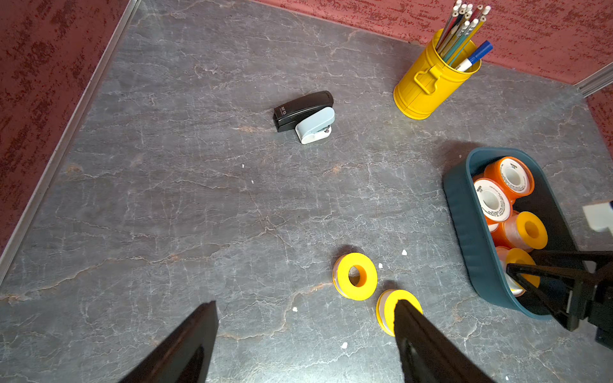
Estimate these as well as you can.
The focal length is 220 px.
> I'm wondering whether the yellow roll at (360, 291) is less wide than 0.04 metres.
No.
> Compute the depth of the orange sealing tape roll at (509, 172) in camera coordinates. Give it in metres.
It's 0.387 metres away.
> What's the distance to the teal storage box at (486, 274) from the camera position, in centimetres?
Maybe 31.6 centimetres.
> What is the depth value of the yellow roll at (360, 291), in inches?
Roughly 11.4 inches.
